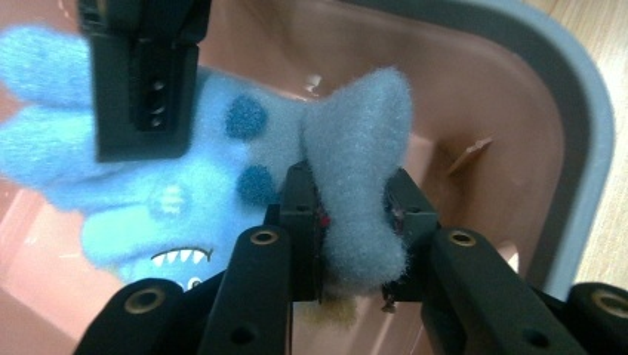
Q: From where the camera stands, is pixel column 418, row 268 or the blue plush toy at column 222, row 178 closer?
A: Pixel column 418, row 268.
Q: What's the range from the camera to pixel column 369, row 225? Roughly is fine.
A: Roughly 3 inches.
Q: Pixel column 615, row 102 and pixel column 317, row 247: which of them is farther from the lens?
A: Pixel column 615, row 102.
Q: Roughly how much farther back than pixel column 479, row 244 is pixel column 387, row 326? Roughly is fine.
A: Roughly 3 inches.
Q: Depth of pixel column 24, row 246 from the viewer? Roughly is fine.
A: Roughly 8 inches.
